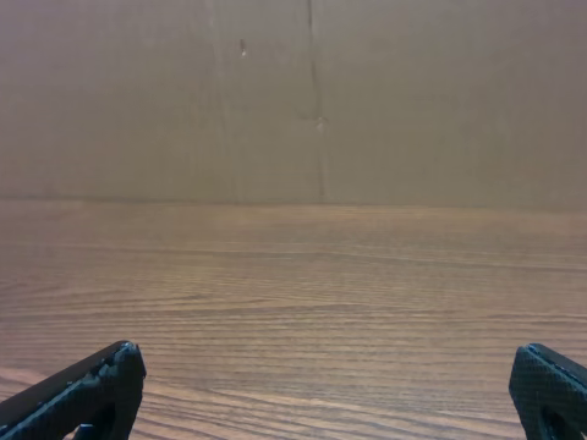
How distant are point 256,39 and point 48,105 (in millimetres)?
378

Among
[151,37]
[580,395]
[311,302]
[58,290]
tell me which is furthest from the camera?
[151,37]

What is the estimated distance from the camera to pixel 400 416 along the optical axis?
0.28 metres

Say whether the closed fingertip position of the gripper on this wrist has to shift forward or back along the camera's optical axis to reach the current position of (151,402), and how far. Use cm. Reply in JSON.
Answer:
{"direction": "forward", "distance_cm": 22.7}

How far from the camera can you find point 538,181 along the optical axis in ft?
1.80

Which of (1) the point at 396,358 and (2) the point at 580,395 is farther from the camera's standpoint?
(1) the point at 396,358

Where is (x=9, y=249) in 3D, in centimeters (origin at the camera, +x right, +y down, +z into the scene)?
(-40.2, 4.3, 59.6)

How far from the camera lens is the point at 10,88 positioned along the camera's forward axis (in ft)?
2.25

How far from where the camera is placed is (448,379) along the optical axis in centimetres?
30.8

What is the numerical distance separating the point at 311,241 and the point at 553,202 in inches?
14.38

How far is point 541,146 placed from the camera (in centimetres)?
52.8

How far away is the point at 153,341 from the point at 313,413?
176mm

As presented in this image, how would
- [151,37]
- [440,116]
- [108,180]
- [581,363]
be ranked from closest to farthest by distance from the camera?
[581,363]
[440,116]
[151,37]
[108,180]

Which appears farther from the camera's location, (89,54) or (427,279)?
(89,54)

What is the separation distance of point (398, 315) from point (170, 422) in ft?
0.72

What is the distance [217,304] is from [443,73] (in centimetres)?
41.3

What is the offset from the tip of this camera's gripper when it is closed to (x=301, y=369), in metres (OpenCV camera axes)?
(0.000, 0.092, 0.242)

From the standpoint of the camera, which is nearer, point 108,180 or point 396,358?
point 396,358

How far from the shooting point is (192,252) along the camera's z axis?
1.767 ft

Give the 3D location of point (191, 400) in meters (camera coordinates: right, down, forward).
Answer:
(-0.080, 0.142, 0.319)

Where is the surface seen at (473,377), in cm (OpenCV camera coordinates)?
(14.5, 12.7, 30.7)

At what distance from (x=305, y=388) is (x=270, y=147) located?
0.40m

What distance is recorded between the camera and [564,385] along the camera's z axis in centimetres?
7.1

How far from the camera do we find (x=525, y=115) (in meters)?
0.52

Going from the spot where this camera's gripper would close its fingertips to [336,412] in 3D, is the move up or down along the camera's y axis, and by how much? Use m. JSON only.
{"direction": "down", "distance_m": 0.109}

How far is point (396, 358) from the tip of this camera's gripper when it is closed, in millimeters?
267

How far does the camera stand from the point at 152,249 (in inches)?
21.91
